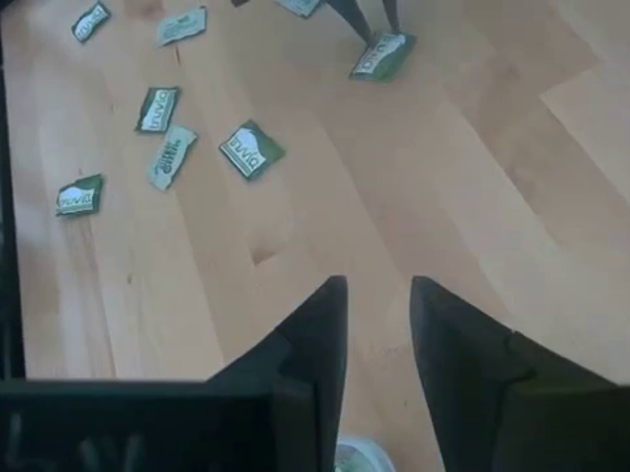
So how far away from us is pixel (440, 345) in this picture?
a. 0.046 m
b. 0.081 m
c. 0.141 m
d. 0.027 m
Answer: b.
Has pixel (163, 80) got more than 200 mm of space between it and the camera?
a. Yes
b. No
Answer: a.
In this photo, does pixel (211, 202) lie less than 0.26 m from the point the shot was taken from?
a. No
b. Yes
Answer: a.
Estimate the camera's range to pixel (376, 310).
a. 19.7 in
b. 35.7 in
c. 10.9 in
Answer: c.
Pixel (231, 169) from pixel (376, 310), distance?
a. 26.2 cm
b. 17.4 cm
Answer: b.
